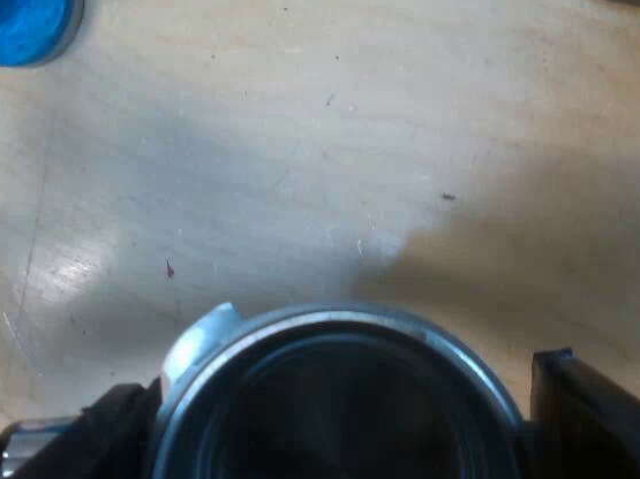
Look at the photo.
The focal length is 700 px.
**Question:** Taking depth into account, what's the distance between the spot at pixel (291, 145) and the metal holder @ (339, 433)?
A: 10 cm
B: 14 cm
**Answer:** B

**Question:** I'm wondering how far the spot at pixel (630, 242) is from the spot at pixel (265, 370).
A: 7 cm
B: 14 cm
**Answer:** B

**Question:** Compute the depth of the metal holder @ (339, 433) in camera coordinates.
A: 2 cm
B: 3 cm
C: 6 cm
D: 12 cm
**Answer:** D

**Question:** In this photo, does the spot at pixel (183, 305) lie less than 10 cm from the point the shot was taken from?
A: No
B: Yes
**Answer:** A

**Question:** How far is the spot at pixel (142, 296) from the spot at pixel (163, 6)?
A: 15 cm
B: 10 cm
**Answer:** B

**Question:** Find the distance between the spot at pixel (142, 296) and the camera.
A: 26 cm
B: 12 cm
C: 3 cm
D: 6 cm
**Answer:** A

